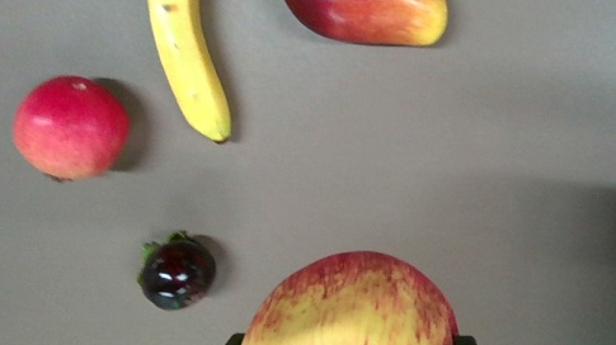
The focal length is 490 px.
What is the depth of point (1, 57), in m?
0.411
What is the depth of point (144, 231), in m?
0.447
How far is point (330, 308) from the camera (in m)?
0.127
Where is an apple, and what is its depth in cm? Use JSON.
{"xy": [348, 340], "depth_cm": 11.9}
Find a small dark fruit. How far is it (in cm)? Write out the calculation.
Position in the image: (177, 272)
Endpoints: (162, 243), (192, 304)
Apparent size = sqrt((192 - 162)^2 + (304 - 243)^2) = 68 px
Real size: about 5.7 cm
Depth = focal length * real size / apparent size = 490 * 5.7 / 68 = 41.1 cm
